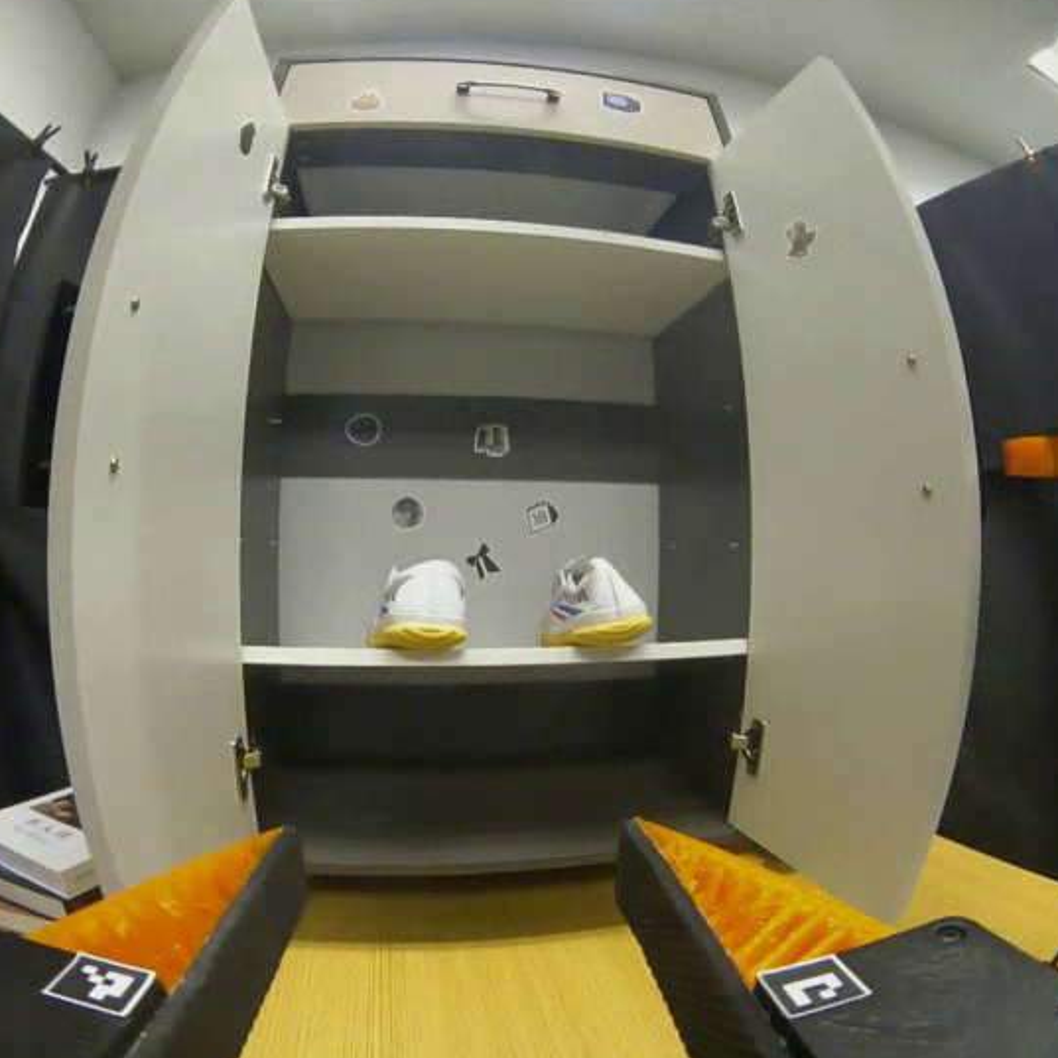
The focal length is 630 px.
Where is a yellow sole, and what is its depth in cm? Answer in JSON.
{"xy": [420, 639], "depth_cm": 48.1}
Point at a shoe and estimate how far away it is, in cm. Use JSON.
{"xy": [595, 609], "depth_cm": 48.1}
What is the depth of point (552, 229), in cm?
51.7
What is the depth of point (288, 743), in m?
0.695
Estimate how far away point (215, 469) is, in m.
0.430
